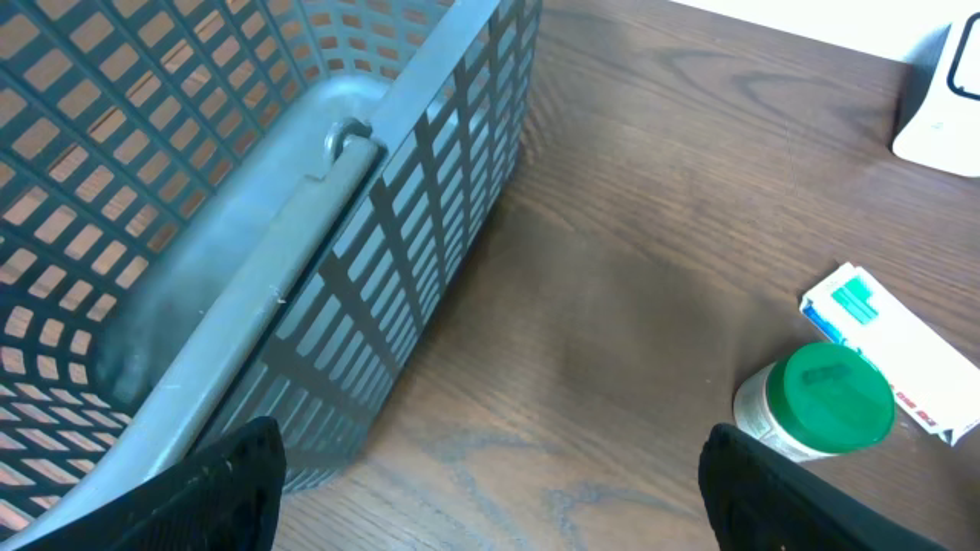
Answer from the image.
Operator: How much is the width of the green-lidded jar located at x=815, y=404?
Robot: About 3 inches, judging by the image.
